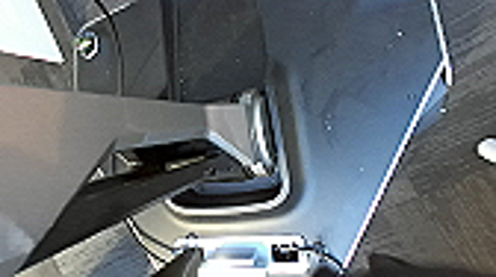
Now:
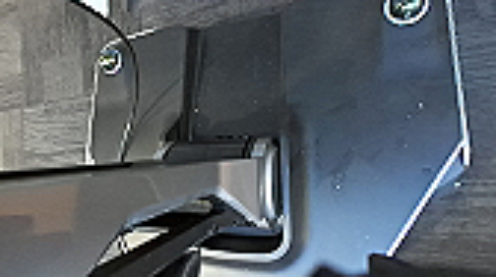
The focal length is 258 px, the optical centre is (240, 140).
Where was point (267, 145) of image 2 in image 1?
[252, 96]
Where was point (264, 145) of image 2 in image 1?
[249, 96]
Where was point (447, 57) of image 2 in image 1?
out of view
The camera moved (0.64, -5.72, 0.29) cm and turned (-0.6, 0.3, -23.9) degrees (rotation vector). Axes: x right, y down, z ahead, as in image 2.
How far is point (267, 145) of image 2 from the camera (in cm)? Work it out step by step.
Same point in image 1: (252, 96)
Lens distortion: small
Corrected for the turn = (252, 96) rotated by (0.6, -0.3, 23.9) degrees = (268, 102)
Parallax in y = 102 - 145 = -43 px
Pixels from centre = 102 - 140 = -38 px
Depth = (focal length × move down - pixels from centre × move ahead) / parallax = (258 × (-5.72) - (-38) × 0.29) / (-43) = (-1475.76 - (-11.02)) / (-43) = -1464.74 / (-43) = 34.1 cm
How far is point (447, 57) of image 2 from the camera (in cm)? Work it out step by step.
Same point in image 1: out of view, so can't triangulate
Depth ≈ 34.3 cm
